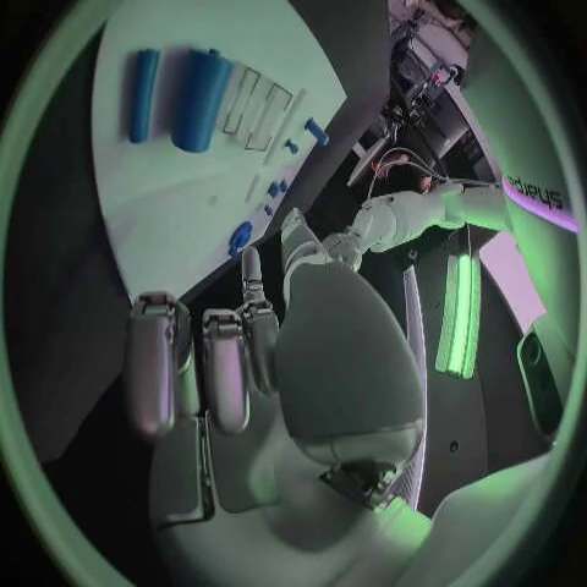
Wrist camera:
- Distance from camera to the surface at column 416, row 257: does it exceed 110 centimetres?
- yep
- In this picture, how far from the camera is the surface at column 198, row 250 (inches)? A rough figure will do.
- It's roughly 10 inches from the lens.
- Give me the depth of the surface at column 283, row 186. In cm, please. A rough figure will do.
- It's about 32 centimetres away.
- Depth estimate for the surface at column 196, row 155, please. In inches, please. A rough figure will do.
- Estimated at 5 inches.
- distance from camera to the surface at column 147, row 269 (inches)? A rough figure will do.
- 7 inches or so.
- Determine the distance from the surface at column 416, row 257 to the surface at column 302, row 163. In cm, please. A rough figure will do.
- Looks like 325 centimetres.
